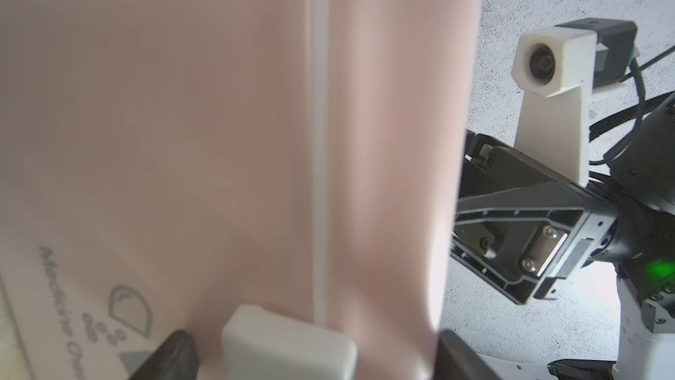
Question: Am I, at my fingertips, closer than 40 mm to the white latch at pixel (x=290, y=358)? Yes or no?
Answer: Yes.

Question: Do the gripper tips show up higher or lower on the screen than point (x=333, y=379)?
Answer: Higher.

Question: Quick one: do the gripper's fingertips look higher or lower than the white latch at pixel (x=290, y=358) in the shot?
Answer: Higher.

